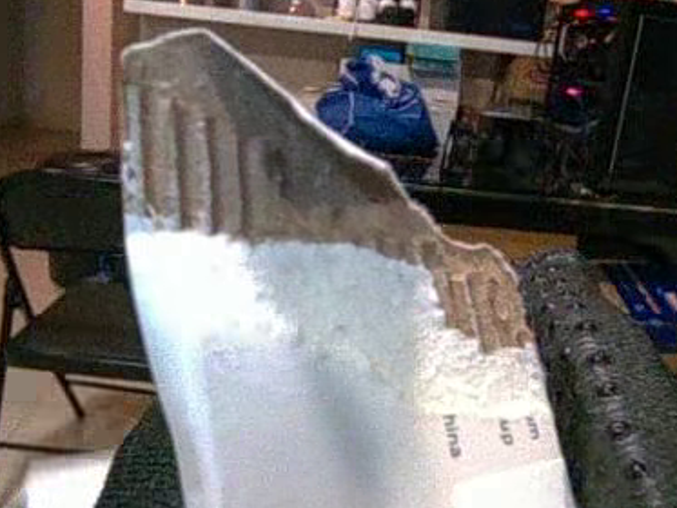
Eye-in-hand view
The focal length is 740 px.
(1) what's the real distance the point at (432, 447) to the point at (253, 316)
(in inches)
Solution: Around 0.8 in.
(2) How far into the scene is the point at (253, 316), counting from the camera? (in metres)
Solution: 0.065 m, roughly.
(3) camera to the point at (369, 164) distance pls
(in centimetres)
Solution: Around 7.6 cm.
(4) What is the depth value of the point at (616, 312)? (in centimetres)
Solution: That's 8.1 cm.
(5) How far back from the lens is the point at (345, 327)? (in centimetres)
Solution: Looks like 6.8 cm.
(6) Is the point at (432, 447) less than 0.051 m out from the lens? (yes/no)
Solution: no
